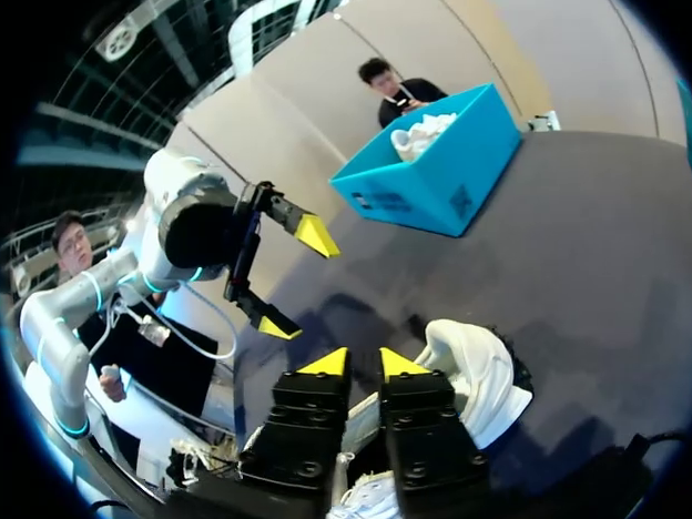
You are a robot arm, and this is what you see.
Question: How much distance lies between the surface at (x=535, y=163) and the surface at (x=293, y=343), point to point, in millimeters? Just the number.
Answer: 608

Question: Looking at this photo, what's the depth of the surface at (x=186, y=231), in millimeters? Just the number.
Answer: 177

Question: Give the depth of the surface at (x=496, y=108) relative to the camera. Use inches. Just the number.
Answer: 11.8

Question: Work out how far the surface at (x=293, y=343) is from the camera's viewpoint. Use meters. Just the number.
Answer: 0.491

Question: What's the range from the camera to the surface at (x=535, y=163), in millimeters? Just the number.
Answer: 282

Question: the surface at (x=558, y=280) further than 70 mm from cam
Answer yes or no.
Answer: yes

